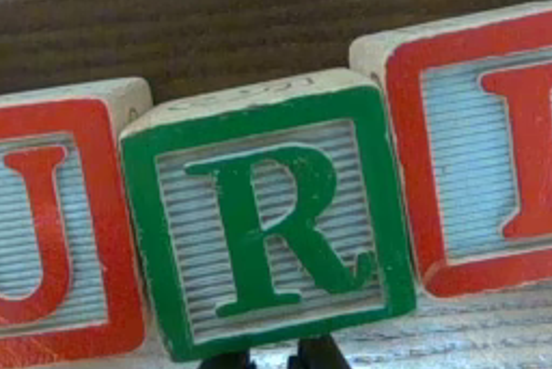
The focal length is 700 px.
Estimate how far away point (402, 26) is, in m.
0.107
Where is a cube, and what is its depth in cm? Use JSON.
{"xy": [259, 173], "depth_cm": 7.8}
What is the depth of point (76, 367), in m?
0.113
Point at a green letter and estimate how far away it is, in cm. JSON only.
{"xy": [302, 160], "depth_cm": 7.7}
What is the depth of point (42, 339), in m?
0.080
